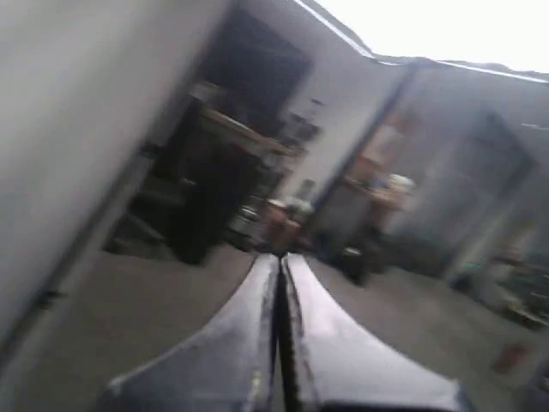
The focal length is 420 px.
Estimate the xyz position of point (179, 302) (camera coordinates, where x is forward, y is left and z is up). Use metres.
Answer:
(2.582, 0.573, -0.697)

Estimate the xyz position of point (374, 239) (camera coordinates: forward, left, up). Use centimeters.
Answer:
(463.2, -110.0, -56.7)

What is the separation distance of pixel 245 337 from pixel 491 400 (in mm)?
4017

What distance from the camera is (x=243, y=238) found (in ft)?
12.451

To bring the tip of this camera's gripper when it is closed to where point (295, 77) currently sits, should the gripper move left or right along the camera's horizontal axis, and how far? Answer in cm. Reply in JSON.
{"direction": "right", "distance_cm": 16.7}

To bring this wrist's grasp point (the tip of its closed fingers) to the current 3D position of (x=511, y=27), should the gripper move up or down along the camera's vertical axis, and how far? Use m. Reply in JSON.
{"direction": "up", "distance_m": 0.187}

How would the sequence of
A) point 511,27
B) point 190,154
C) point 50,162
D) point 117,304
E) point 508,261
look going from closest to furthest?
point 511,27 → point 50,162 → point 117,304 → point 190,154 → point 508,261

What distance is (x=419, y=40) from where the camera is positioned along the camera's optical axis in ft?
1.752

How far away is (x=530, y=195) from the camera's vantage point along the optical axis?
16.411 ft

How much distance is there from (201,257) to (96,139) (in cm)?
243.3

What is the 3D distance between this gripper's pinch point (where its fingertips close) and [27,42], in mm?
590

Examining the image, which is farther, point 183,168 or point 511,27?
point 183,168

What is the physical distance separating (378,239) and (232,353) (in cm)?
476.4

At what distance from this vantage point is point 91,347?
6.195 feet

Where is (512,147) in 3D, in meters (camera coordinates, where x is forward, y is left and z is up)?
(5.001, -2.796, 0.478)

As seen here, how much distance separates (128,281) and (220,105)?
1.465m

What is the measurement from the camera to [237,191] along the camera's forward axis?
10.128 ft

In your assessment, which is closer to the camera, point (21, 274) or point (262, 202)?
point (21, 274)

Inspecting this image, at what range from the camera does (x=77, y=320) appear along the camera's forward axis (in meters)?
1.993

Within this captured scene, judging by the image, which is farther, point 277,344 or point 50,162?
point 50,162

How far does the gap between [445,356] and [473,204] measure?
7.075ft

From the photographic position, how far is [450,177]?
192.82 inches

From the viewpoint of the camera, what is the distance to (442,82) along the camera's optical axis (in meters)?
4.466

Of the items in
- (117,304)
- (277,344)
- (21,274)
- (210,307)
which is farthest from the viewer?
(210,307)

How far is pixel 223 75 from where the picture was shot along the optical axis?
3.176 m

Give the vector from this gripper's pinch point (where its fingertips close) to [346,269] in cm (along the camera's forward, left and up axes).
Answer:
(449.8, -78.7, -86.0)

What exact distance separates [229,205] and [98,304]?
118.4 centimetres
